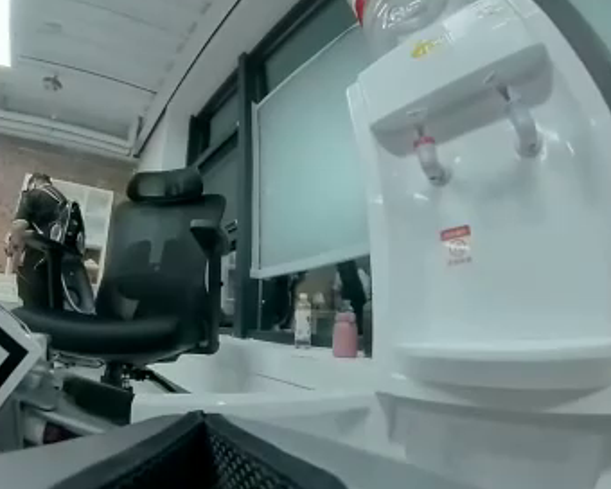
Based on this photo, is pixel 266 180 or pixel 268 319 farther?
pixel 266 180

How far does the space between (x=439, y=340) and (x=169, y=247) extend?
3.104ft

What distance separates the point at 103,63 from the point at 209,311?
2744 mm

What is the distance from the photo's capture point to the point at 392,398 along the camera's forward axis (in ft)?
1.013

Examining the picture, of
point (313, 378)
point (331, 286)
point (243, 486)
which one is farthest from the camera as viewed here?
point (331, 286)

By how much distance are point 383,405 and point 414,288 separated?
144 mm

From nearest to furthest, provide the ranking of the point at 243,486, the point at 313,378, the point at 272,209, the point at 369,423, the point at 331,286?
the point at 243,486, the point at 369,423, the point at 313,378, the point at 331,286, the point at 272,209

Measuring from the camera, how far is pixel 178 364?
1.262m

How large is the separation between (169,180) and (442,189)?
107.8 cm

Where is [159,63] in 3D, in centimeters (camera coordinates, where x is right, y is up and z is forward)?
(-121.8, 176.5, 209.6)

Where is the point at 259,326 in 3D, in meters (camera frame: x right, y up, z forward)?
(-0.240, -0.456, 1.468)

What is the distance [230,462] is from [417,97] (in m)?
0.399

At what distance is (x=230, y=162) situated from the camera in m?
1.987

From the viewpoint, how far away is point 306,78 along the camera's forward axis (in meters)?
1.564

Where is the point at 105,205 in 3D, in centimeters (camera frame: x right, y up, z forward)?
(-210.9, 49.4, 240.1)

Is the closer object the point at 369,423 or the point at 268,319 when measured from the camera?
the point at 369,423

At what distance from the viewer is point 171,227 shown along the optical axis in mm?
1004

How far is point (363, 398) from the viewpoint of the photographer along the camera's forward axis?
0.305 m

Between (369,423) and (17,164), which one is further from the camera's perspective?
(17,164)

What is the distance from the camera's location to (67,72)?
5.846ft

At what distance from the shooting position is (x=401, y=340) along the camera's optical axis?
0.308 meters

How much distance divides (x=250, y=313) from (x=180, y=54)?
2.320 metres

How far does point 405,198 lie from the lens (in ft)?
1.182
